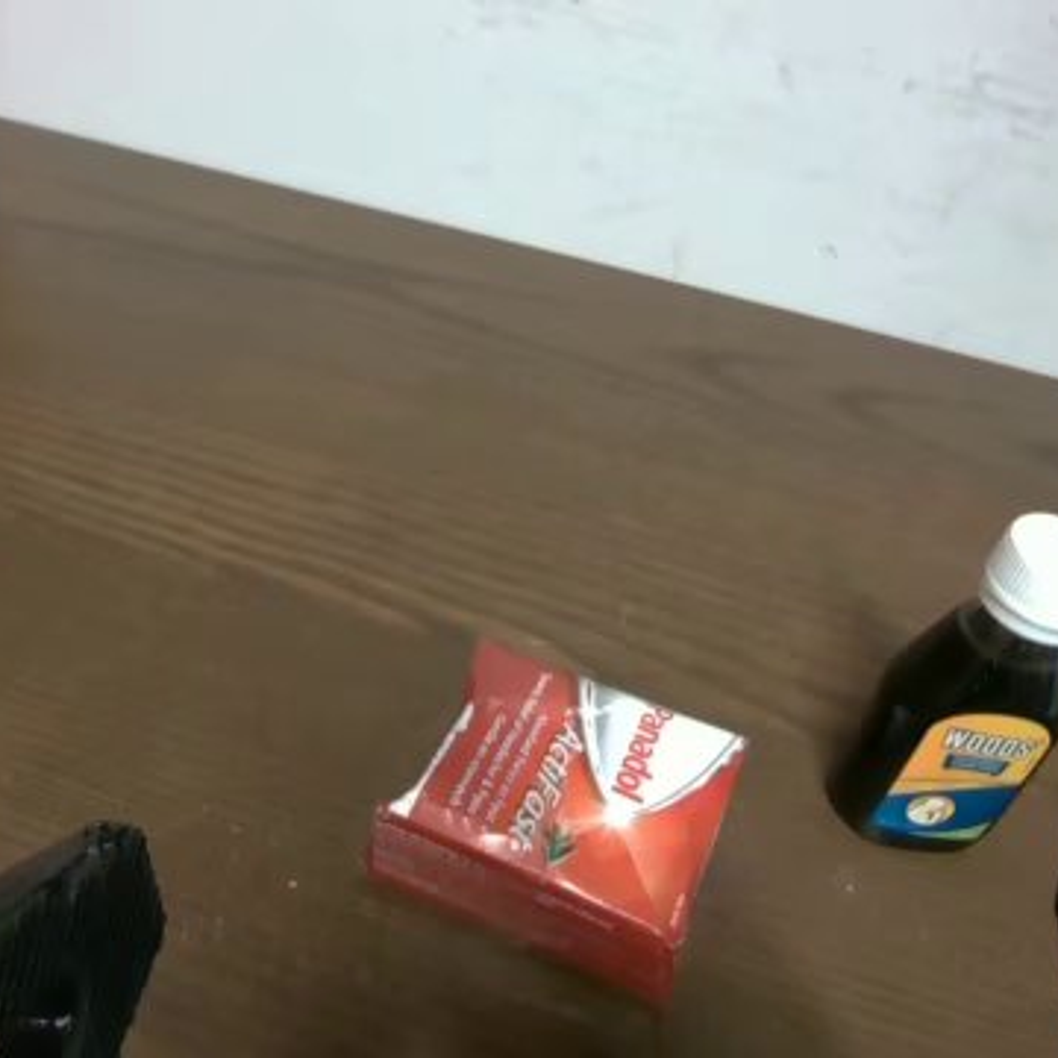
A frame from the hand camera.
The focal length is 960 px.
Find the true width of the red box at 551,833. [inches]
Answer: Best guess: 2.9 in.
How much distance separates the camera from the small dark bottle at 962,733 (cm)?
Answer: Approximately 26.2 cm.
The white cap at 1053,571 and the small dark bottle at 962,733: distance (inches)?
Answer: Just about 2.2 in.
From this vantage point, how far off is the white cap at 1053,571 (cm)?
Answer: I'd estimate 23.3 cm.
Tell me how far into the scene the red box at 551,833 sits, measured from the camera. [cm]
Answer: Close to 24.2 cm.
